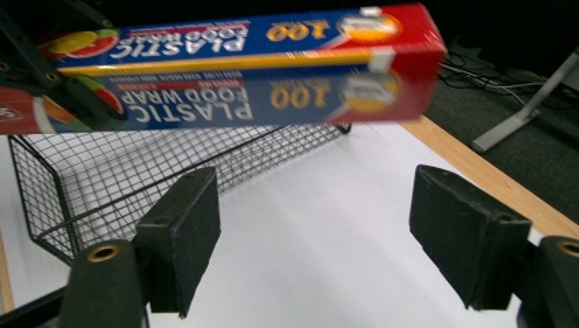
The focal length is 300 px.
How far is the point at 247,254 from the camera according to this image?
32.0 cm

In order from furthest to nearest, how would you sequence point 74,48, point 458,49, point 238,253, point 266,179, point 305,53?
1. point 458,49
2. point 266,179
3. point 238,253
4. point 74,48
5. point 305,53

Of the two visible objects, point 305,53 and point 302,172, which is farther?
point 302,172

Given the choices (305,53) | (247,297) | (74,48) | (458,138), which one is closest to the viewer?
(305,53)

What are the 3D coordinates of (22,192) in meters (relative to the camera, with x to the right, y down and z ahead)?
(-0.238, 0.025, 0.264)

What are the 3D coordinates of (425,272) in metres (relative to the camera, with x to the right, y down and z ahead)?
(0.148, 0.118, 0.320)

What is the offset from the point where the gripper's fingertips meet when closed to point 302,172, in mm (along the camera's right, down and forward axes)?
(9, 6, 280)

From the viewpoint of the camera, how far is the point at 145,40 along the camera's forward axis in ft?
0.635

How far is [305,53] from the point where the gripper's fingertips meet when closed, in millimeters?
89

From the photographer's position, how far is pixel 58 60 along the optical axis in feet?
0.615

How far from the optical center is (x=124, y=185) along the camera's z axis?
0.366 m

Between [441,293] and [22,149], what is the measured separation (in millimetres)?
514

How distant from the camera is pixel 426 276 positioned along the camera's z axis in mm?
317

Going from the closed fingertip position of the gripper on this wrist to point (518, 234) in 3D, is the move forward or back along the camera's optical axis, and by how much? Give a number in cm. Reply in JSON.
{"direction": "back", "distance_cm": 4.8}

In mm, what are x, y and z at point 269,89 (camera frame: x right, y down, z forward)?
(-12, -45, 182)

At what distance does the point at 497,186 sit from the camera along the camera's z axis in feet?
1.380

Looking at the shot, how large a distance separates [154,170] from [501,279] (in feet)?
1.263

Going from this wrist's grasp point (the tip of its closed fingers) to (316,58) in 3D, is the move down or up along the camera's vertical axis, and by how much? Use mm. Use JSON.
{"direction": "up", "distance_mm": 66}

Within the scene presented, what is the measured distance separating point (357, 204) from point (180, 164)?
0.233 metres

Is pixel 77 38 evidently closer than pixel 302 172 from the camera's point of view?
Yes

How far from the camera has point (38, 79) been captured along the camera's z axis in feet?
0.564

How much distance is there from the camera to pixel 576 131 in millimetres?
1520

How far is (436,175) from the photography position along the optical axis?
88mm

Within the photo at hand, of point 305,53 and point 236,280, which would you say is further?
point 236,280

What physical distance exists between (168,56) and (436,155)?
381mm

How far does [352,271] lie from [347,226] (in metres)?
0.052
